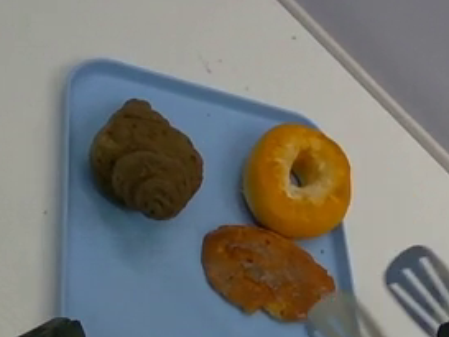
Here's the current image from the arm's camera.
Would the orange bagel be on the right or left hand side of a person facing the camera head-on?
left
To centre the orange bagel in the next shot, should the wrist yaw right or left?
right
